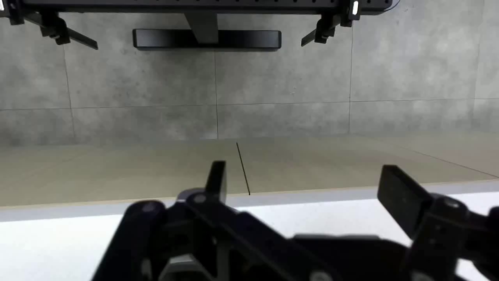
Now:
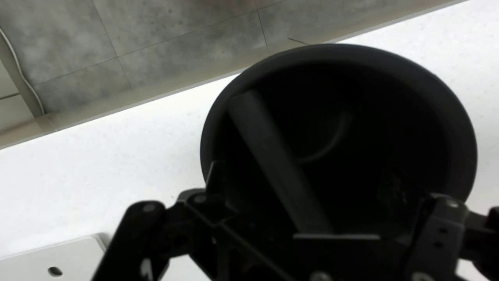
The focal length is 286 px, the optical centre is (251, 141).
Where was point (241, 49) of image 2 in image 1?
[193, 133]
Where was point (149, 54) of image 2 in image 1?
[104, 114]
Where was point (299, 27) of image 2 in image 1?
[249, 128]
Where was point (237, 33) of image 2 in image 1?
[194, 119]
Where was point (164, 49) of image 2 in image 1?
[121, 114]
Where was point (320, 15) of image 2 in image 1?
[268, 124]
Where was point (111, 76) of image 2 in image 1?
[57, 124]
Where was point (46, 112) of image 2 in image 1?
out of view
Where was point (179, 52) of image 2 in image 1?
[135, 120]
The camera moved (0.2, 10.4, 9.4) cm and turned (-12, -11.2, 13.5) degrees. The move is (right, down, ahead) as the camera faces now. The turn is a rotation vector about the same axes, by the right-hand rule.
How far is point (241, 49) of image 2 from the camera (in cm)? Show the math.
Match in image 1: (193, 133)
Lens distortion: small
With the camera's turn undone = (193, 133) rotated by (12, 11.2, -13.5) degrees = (241, 80)
Disparity in y = 80 - 49 = 31 px
Pixels from centre = 80 - 141 = -61 px
Depth = (focal length * move down - pixels from centre * move ahead) / disparity = (286 * 10.4 - (-61) * 9.4) / 31 = (2974.4 - (-573.4)) / 31 = 3547.8 / 31 = 114.4 cm
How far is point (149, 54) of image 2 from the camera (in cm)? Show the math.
Match in image 1: (104, 114)
Lens distortion: small
With the camera's turn undone = (104, 114) rotated by (12, 11.2, -13.5) degrees = (157, 84)
Disparity in y = 84 - 54 = 30 px
Pixels from centre = 84 - 141 = -57 px
Depth = (focal length * move down - pixels from centre * move ahead) / disparity = (286 * 10.4 - (-57) * 9.4) / 30 = (2974.4 - (-535.8)) / 30 = 3510.2 / 30 = 117.0 cm
